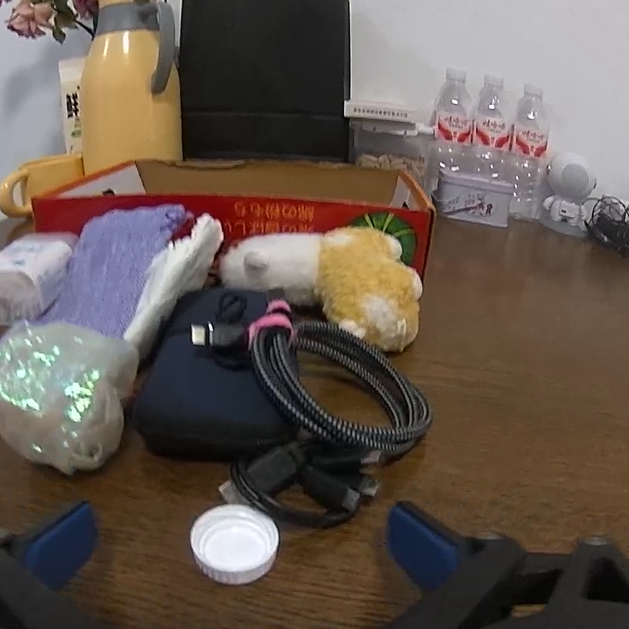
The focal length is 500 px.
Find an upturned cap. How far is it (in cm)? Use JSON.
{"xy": [235, 542], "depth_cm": 16.8}
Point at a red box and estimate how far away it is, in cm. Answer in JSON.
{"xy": [412, 218], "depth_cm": 33.7}
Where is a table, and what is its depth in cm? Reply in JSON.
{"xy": [546, 408], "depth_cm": 25.0}
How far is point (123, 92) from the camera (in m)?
0.545
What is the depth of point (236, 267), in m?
0.321
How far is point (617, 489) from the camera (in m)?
0.192
